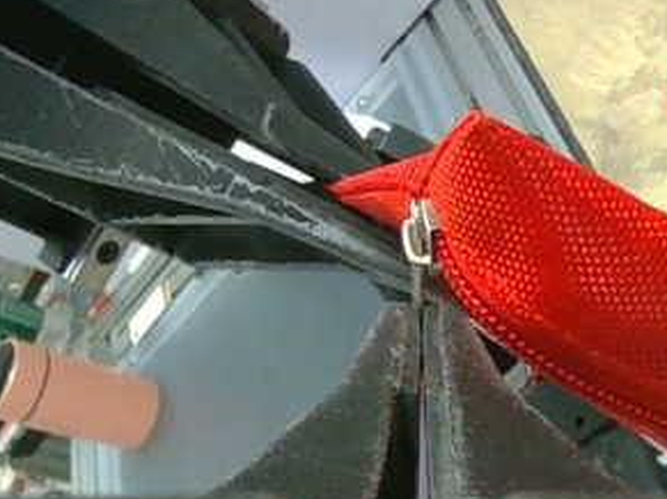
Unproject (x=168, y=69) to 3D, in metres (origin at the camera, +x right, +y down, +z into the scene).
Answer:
(-0.029, -0.032, 0.179)

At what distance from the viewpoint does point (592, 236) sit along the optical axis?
13.5 cm

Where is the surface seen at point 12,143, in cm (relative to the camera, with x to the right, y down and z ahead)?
(-5.4, -1.8, 17.5)

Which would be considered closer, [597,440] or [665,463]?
[665,463]

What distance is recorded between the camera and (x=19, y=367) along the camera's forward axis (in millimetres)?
818

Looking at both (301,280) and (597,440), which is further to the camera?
(301,280)

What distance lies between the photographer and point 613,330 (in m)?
0.136

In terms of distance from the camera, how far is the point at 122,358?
988 mm

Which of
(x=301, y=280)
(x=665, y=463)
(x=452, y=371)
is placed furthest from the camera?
(x=301, y=280)

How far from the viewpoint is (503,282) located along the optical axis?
0.441 ft

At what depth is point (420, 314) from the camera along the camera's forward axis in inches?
5.36

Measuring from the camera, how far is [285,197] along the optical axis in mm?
178

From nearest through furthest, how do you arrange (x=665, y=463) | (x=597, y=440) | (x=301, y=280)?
(x=665, y=463), (x=597, y=440), (x=301, y=280)

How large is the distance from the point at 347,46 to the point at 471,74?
11.9 cm

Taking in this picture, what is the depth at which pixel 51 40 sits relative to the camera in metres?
0.180

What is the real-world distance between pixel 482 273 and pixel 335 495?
0.201 feet

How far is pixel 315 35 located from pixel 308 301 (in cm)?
20.5

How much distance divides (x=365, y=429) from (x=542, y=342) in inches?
1.97

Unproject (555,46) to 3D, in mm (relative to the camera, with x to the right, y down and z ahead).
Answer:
(148, -135, 647)

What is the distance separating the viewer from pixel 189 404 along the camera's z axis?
2.796 feet

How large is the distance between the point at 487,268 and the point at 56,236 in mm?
123

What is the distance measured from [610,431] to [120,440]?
498mm
